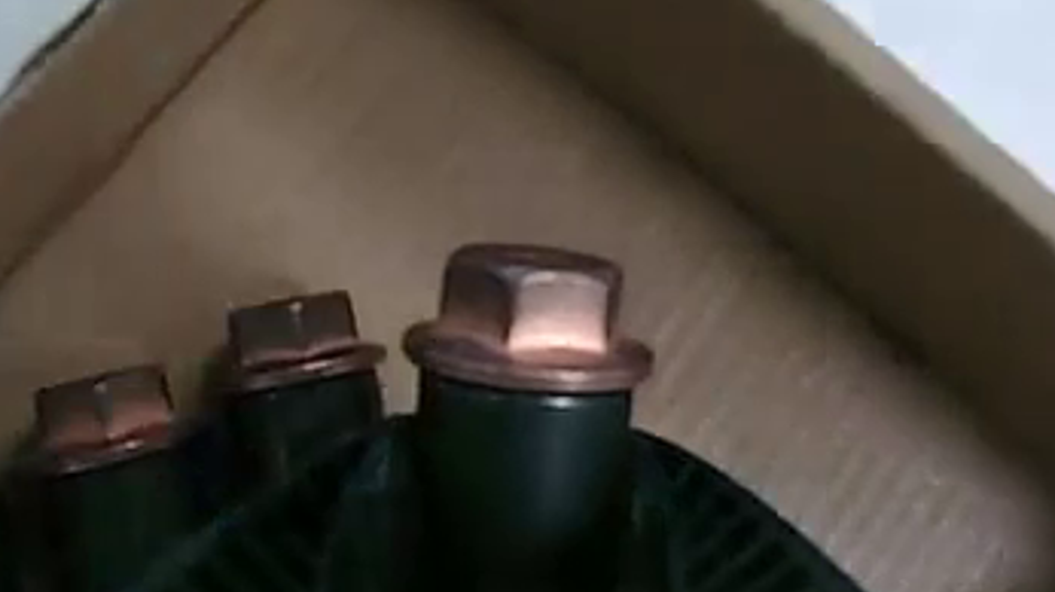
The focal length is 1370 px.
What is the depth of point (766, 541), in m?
0.113
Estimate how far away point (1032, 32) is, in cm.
19.2
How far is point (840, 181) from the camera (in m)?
0.156
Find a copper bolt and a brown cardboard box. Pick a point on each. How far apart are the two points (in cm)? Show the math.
Copper bolt: pixel (529, 315), depth: about 12.1 cm
Brown cardboard box: pixel (434, 19), depth: about 17.6 cm
Gap across the image: about 3.7 cm
Depth gap = 17.6 - 12.1 = 5.5 cm
Total distance = sqrt(gap across the image^2 + depth gap^2) = sqrt(3.7^2 + 5.5^2) = 6.6 cm
